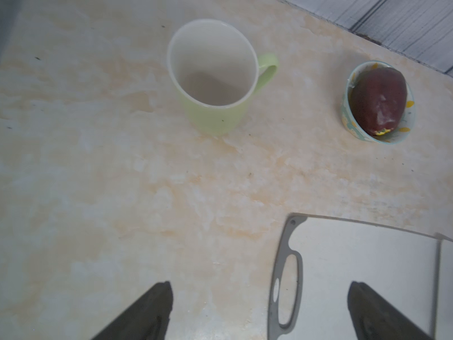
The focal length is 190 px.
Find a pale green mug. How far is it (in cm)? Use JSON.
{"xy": [220, 59], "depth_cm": 20.7}
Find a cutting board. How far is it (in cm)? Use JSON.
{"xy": [407, 263], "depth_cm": 31.8}
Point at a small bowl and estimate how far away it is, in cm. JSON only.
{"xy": [398, 135], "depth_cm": 28.2}
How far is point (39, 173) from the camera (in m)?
0.217
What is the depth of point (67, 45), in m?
0.238
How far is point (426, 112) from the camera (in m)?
0.366
